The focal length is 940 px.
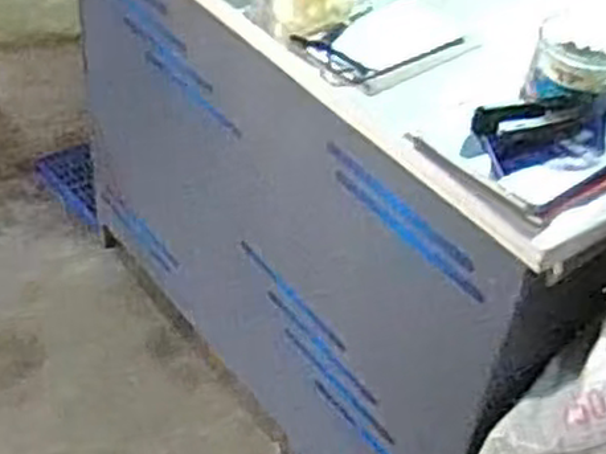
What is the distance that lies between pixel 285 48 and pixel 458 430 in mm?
591

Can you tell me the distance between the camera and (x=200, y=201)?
1693mm

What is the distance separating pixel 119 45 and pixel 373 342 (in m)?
0.730

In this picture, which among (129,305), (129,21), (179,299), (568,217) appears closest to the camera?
(568,217)

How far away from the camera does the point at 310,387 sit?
160.6 centimetres

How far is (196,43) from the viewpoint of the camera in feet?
4.940

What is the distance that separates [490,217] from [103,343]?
1208 millimetres

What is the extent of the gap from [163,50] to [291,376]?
0.602m

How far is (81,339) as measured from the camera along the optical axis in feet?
6.768

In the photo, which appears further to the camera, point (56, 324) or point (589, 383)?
point (56, 324)

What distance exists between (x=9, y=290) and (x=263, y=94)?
1041 millimetres

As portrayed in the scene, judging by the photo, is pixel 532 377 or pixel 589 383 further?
pixel 532 377

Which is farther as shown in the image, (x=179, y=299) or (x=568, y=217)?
(x=179, y=299)

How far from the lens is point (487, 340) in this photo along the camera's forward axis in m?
1.202

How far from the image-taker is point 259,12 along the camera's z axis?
4.565 ft

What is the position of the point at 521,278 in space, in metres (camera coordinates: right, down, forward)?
(0.249, 0.060, 1.084)

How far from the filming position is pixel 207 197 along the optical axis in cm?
167.3

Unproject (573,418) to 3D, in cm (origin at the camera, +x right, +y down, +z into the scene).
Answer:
(31.4, 22.4, 109.8)

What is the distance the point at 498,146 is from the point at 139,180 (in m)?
0.933

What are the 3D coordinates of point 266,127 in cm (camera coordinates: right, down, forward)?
(-5.6, -14.9, 144.1)

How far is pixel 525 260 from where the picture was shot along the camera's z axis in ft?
3.444

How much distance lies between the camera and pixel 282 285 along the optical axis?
5.129 feet

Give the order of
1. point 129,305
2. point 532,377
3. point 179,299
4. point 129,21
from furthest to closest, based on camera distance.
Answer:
point 129,305 → point 179,299 → point 129,21 → point 532,377
